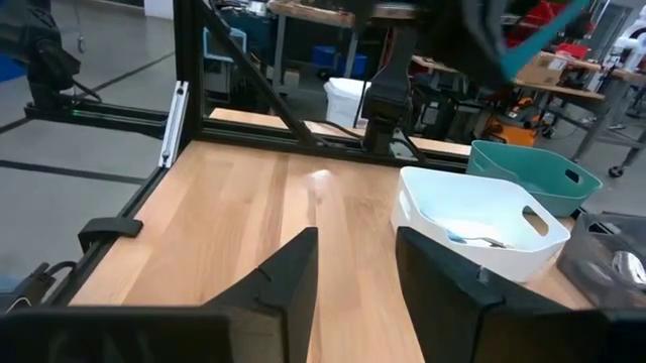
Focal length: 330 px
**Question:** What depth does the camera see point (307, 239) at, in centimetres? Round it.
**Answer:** Somewhere near 9 centimetres.

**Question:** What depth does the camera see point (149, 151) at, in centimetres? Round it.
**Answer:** Somewhere near 215 centimetres.

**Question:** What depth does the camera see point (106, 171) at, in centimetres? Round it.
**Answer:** Somewhere near 187 centimetres.

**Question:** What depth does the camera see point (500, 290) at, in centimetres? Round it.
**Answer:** Somewhere near 6 centimetres.

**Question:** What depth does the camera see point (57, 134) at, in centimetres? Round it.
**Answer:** Somewhere near 214 centimetres.

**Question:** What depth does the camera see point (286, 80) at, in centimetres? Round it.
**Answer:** Somewhere near 320 centimetres.

